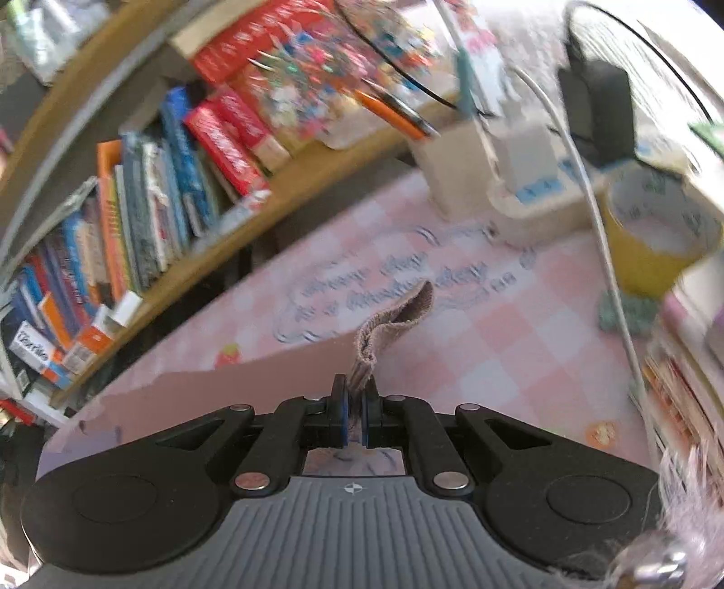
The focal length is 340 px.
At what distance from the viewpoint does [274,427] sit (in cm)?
7.7

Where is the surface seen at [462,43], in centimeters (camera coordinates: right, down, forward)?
(10.8, -25.3, 24.6)

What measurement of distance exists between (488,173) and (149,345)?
62.3 cm

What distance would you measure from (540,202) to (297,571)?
0.212 meters

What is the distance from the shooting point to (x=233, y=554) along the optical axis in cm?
3.7

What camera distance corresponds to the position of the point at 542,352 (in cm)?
15.7

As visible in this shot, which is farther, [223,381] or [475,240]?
[223,381]

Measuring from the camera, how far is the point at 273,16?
0.274 metres

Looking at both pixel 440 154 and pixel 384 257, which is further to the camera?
pixel 384 257

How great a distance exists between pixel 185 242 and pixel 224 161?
0.133 m

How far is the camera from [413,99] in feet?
1.062

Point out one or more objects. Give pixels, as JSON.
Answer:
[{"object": "yellow tape roll", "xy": [652, 236]}, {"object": "white cable", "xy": [607, 253]}, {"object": "white box", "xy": [497, 177]}]

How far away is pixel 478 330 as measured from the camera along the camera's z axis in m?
0.186

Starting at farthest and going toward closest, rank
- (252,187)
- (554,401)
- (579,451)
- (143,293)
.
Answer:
(143,293), (252,187), (554,401), (579,451)

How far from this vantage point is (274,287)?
0.325m

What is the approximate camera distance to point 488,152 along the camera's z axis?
0.218 m

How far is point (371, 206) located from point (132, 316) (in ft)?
1.195

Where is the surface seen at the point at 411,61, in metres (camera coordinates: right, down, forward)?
(0.065, -0.263, 0.297)
